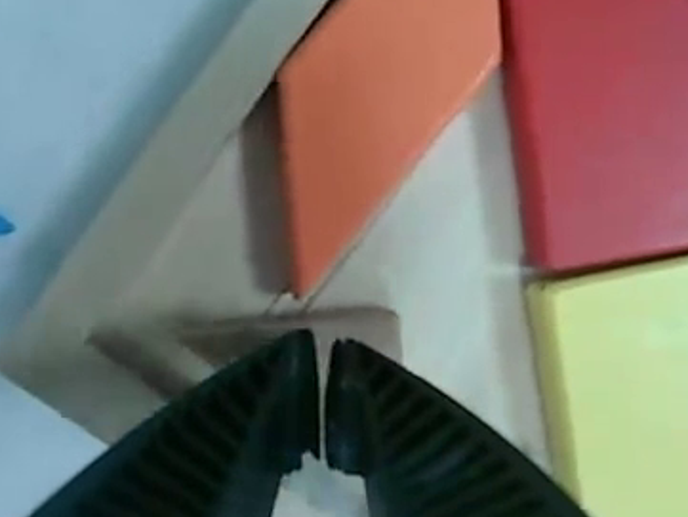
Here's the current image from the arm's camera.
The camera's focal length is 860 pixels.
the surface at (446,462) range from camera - 9.8 centimeters
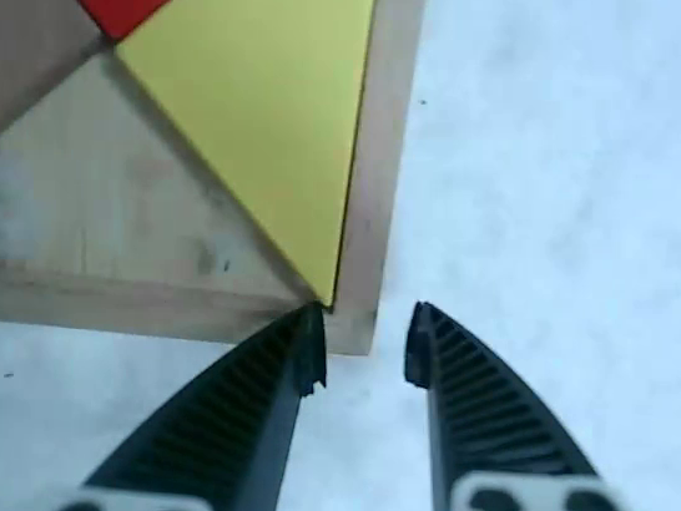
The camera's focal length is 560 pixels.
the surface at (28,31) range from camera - 11.2 centimeters
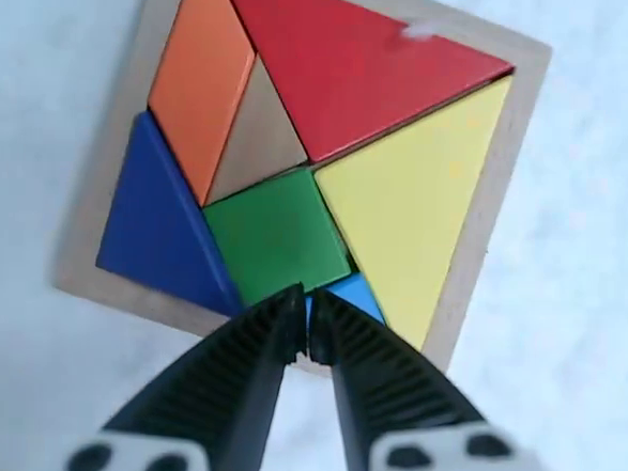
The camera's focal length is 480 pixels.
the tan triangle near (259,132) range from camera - 14.0 centimeters
